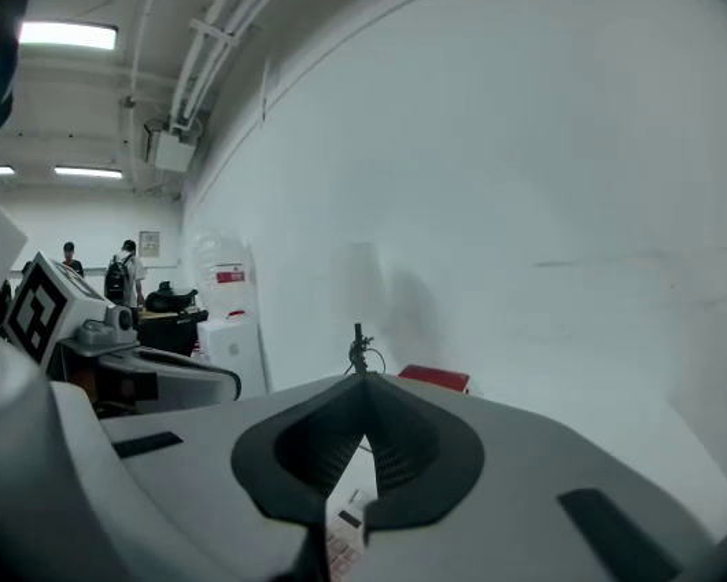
Which of the surface at (361, 124) or the surface at (218, 180) is the shorter distance from the camera?
surface at (361, 124)
Given 95 centimetres, is the surface at (445, 235) nearer the camera than that? (Y/N)
Y.
What's the distance to the surface at (203, 309) from the camera position? Answer in centimeters. Round it.
118
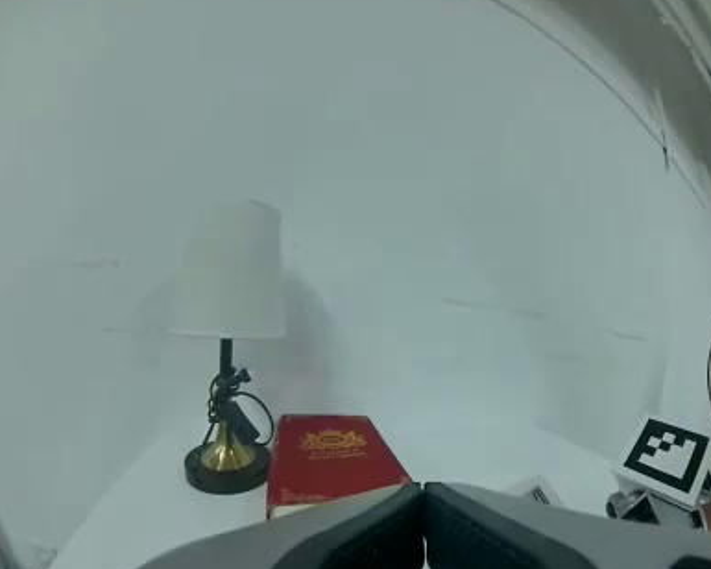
Which of the surface at (444, 244) or the surface at (159, 307) is the shorter distance from the camera?
surface at (159, 307)
Given 52 centimetres, is the surface at (608, 156) nearer the camera than that? (Y/N)
N.
What's the distance to the surface at (503, 422) from the camera position? Answer in centimeters. Round it.
56
